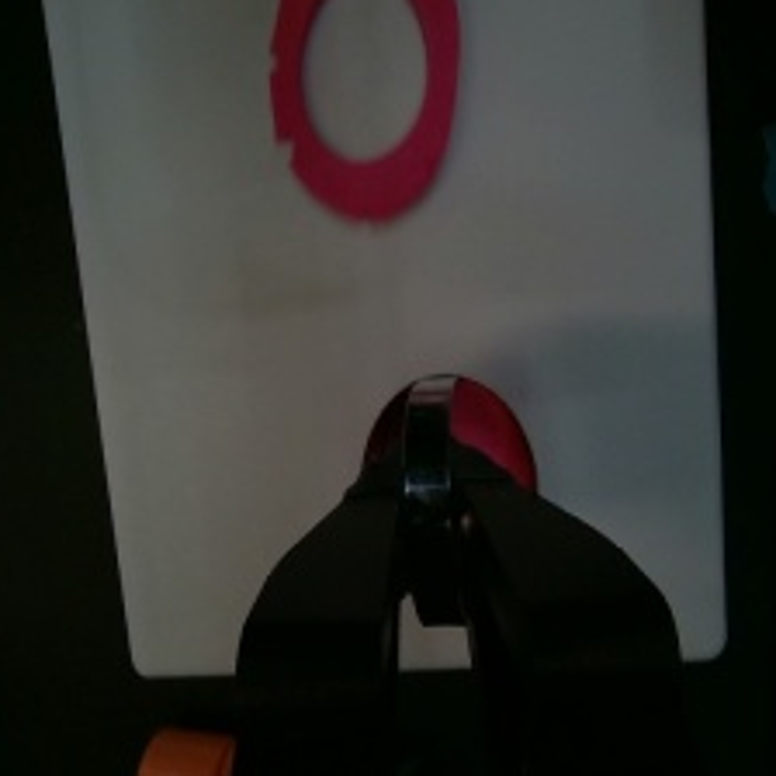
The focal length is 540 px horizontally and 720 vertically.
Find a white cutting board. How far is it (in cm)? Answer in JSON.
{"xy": [247, 337], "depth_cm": 22.8}
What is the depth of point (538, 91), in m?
0.197
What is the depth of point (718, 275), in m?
0.192
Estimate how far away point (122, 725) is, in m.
0.260
